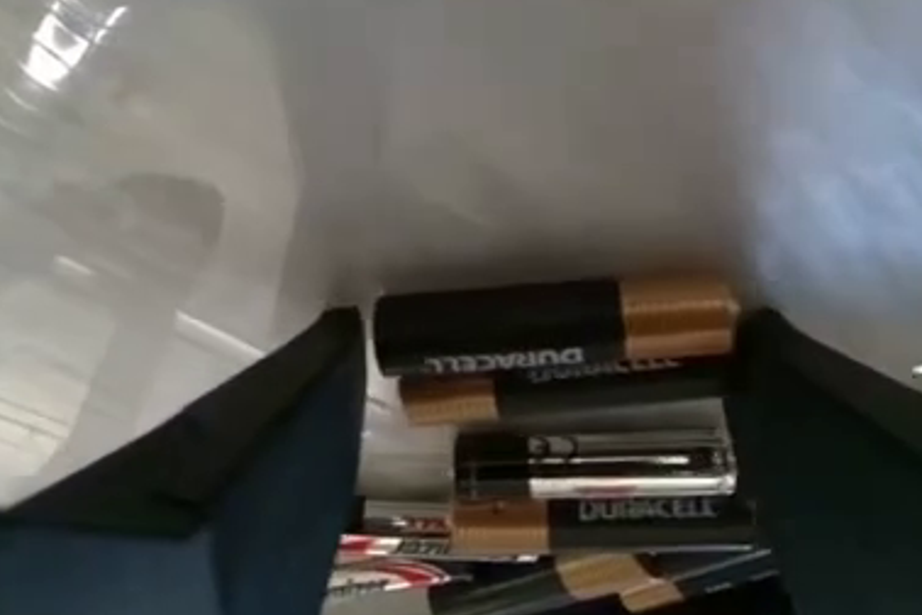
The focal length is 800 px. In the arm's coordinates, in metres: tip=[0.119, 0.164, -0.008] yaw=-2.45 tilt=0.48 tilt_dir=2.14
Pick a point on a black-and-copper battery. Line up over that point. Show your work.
Black-and-copper battery: at (554, 328)
Where the gripper would land: (554, 345)
Error right in the image ≈ -0.001 m
Error up in the image ≈ 0.015 m
Image right, in the arm's axes = (cos(yaw), sin(yaw)) = (cos(-2.45), sin(-2.45)) = (-0.770, -0.638)
Image up, in the arm's axes = (-sin(yaw), cos(yaw)) = (0.638, -0.770)
Move = error right · image right + error up · image up = -0.001 · (-0.770, -0.638) + 0.015 · (0.638, -0.770) = (0.010, -0.011) m
Target = tip + move = (0.119, 0.164) + (0.010, -0.011) = (0.129, 0.153) m
Distance to move = √(0.010² + (-0.011)²) = 0.015 m
Lined up to begin with (within 0.02 m)? 0.015 < 0.02, so yes
